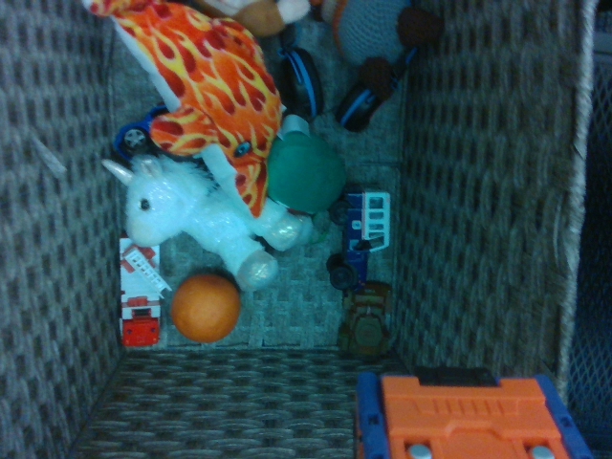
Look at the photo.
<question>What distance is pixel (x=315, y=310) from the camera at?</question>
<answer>Along the camera's viewing axis, pixel (x=315, y=310) is 66.4 cm out.</answer>
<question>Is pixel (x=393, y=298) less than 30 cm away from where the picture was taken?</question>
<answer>no</answer>
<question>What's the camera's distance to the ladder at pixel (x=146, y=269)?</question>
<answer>The camera sees the ladder at pixel (x=146, y=269) at a depth of 62.9 cm.</answer>
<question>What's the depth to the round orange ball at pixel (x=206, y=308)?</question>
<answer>In camera coordinates, the round orange ball at pixel (x=206, y=308) has a depth of 59.1 cm.</answer>
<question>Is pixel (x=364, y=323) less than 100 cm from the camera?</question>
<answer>yes</answer>
